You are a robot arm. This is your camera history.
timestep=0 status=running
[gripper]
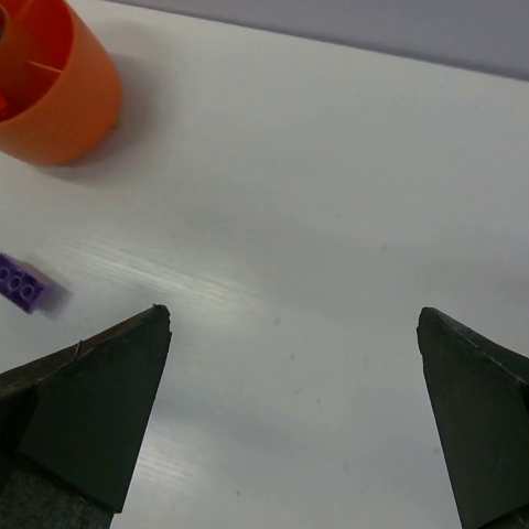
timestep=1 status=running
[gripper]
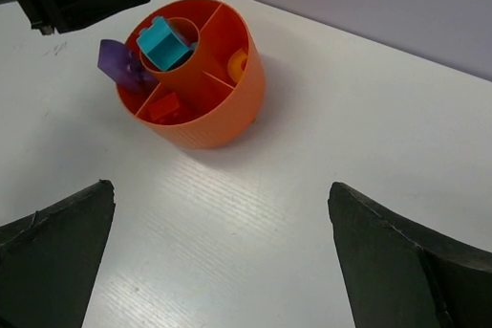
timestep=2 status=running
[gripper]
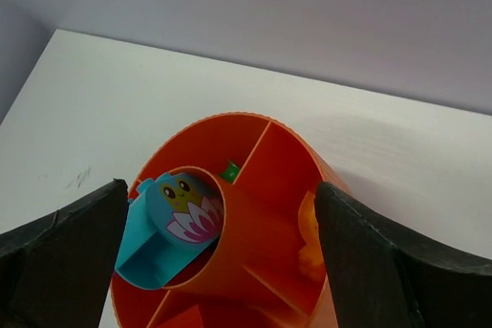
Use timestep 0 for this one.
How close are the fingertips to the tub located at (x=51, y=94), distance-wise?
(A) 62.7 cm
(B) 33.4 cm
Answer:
(B)
